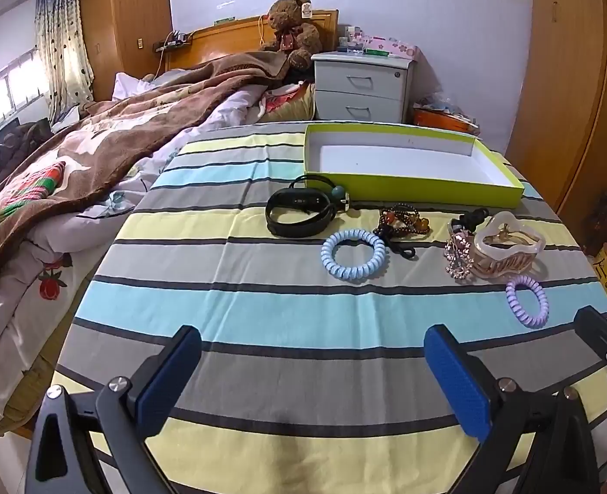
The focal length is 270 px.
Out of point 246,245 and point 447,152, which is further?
point 447,152

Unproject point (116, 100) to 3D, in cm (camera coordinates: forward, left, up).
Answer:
(137.3, 138.1, 107.5)

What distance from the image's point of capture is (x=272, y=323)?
0.179 metres

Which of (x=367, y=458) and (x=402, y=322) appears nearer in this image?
(x=367, y=458)

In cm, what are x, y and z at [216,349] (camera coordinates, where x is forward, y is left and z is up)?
(16.4, 5.9, -6.9)

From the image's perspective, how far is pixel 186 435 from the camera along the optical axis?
120 mm

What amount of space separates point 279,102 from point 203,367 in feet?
3.343

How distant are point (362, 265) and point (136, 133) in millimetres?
755

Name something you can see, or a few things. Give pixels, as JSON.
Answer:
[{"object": "green box", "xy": [407, 177]}]

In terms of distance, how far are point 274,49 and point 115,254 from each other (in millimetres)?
1277

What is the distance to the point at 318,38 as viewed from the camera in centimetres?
98.1

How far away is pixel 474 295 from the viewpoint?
0.184 metres

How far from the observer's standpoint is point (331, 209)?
0.243m

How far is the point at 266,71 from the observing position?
0.979 m

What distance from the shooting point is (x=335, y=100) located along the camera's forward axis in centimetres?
101.4

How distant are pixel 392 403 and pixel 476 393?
87 mm

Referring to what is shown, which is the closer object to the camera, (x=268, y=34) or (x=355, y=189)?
(x=355, y=189)

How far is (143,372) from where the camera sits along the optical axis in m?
0.071
